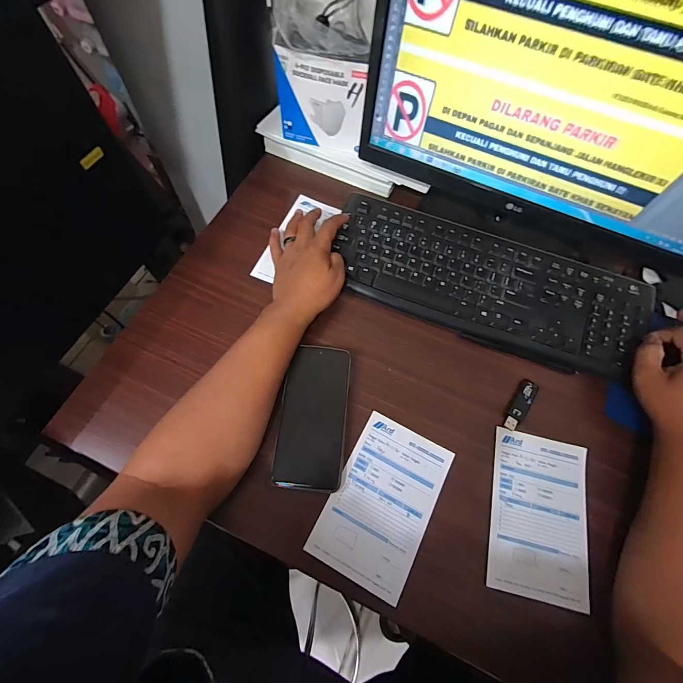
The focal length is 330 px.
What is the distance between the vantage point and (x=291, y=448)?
0.380 meters

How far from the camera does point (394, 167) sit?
18.55 inches

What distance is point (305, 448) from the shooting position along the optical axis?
0.382m

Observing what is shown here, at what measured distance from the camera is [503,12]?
11.65 inches

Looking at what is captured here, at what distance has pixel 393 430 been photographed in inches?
15.71

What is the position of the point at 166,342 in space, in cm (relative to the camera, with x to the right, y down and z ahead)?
(-22.7, 0.1, 43.3)

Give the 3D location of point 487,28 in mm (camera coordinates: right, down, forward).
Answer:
(135, -290, 308)

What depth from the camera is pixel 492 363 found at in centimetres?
43.8

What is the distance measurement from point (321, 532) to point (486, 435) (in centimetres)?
22.0

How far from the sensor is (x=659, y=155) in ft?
1.082

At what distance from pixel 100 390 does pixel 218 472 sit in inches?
8.07

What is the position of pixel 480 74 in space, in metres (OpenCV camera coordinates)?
(0.140, -0.270, 0.337)

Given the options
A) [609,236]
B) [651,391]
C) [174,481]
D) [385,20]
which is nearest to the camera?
[174,481]

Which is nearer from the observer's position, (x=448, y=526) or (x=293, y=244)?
(x=448, y=526)

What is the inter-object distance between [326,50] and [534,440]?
1.694 ft

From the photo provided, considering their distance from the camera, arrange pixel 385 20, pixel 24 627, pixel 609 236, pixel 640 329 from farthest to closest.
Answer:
pixel 609 236 → pixel 640 329 → pixel 385 20 → pixel 24 627

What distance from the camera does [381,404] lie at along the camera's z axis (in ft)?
1.344

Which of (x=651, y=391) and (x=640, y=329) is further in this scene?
(x=640, y=329)

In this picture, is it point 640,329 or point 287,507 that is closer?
point 287,507

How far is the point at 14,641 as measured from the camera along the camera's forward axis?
180 mm

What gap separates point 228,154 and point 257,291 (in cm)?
27.9

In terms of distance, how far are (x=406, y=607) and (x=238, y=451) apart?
22.8 cm

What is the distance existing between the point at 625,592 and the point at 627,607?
0.012 metres
